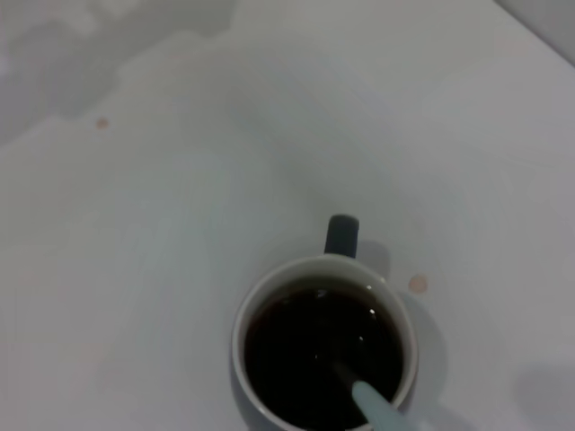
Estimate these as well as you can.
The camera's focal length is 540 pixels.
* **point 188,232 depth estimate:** 35.3 cm.
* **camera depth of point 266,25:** 44.1 cm.
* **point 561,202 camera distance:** 36.0 cm.
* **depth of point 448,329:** 32.2 cm.
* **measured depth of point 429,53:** 42.5 cm.
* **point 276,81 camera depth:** 41.3 cm.
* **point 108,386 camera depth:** 30.8 cm.
